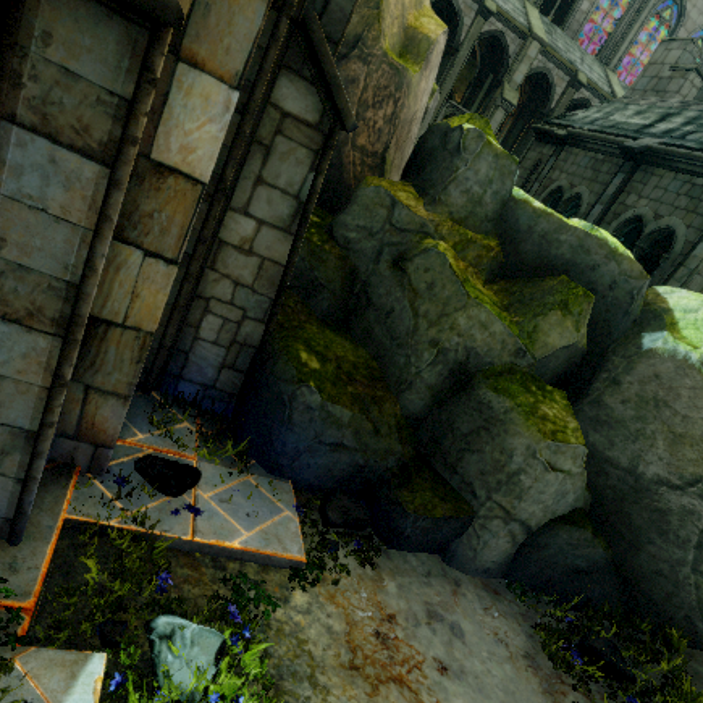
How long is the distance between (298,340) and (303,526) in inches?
84.6

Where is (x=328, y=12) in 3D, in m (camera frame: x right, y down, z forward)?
(-0.21, -2.99, 5.02)

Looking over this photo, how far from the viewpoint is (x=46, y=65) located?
2781 millimetres

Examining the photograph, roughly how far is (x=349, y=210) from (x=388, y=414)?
3.12m

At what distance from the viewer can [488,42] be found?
2810cm

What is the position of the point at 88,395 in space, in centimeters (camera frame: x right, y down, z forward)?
(-222, 39, 430)

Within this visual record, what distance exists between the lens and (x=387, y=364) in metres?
6.73

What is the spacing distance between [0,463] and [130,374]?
1184 millimetres

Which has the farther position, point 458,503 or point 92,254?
point 458,503

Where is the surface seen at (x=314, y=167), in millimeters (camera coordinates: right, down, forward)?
(-389, -1845, 5560)

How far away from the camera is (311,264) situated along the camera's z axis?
756 cm

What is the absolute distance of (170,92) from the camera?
3.52 metres

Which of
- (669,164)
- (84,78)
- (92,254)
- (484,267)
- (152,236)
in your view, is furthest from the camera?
(669,164)

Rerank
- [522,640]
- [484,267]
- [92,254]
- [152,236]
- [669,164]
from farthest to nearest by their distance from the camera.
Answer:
[669,164], [484,267], [522,640], [152,236], [92,254]

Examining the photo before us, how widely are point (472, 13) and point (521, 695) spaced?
28.4m

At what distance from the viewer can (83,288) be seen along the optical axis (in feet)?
10.3

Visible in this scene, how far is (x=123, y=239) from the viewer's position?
12.6 ft

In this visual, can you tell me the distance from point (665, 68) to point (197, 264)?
18.2 meters

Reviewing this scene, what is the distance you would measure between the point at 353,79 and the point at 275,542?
662 cm

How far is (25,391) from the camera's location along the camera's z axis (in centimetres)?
328

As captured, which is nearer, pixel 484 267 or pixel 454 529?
pixel 454 529

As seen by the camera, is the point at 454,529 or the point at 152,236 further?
the point at 454,529

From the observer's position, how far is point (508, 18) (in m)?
26.1
